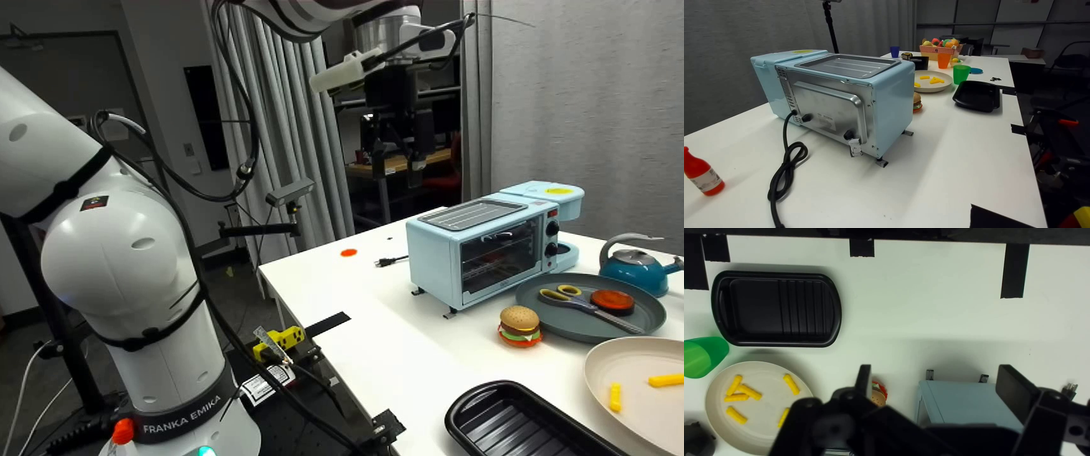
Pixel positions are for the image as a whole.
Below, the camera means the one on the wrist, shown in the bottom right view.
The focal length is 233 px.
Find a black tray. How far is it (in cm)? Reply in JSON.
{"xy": [757, 307], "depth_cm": 49.5}
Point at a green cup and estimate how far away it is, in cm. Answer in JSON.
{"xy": [714, 351], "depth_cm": 46.1}
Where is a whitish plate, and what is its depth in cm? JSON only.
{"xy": [764, 409], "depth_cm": 56.6}
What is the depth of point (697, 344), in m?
0.439
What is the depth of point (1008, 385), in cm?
14.3
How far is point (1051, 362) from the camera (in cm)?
56.3
